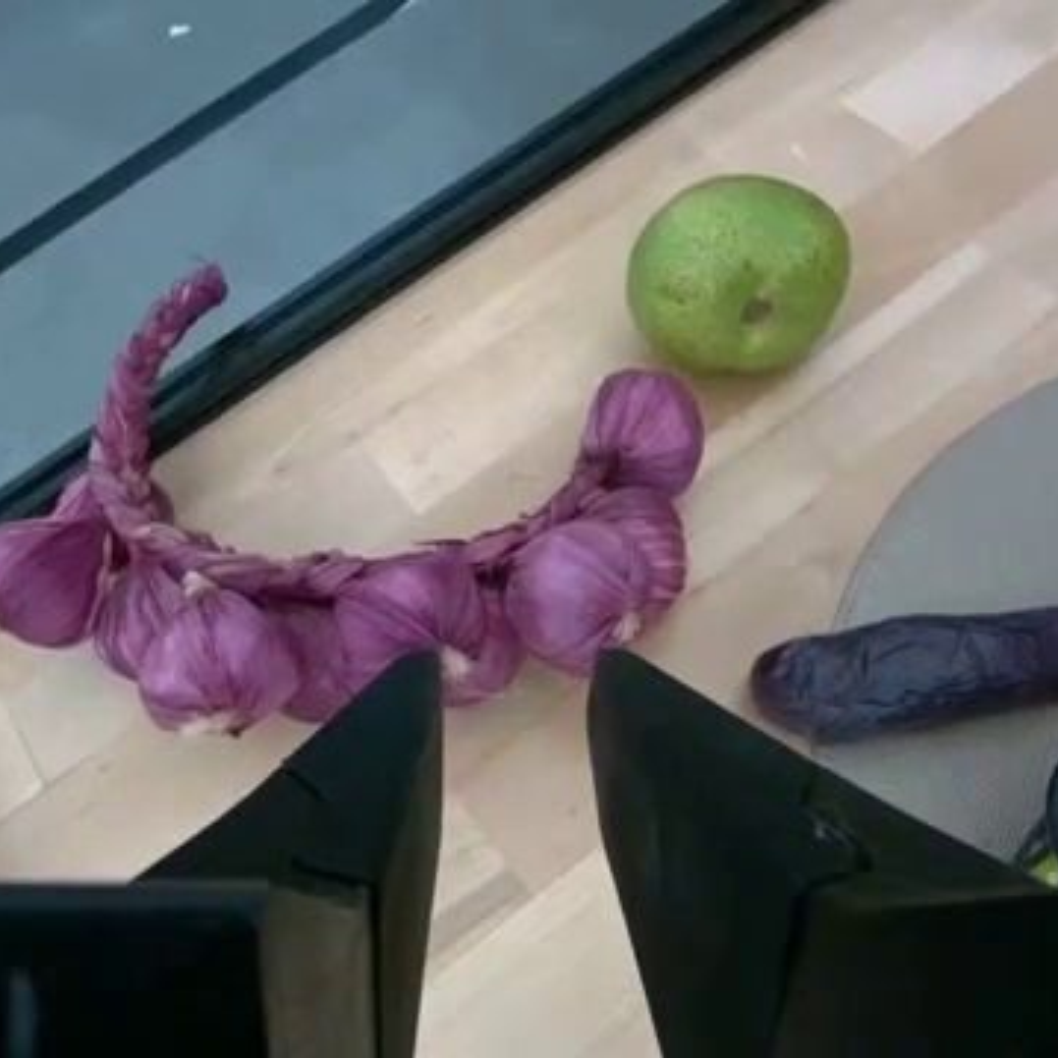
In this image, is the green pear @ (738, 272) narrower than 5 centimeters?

no

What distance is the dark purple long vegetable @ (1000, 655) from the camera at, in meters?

Close to 0.300 meters.

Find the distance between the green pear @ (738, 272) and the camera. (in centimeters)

About 34.3 centimeters from the camera.

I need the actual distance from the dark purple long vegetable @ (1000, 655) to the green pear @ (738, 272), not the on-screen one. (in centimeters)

I get 15.6 centimeters.

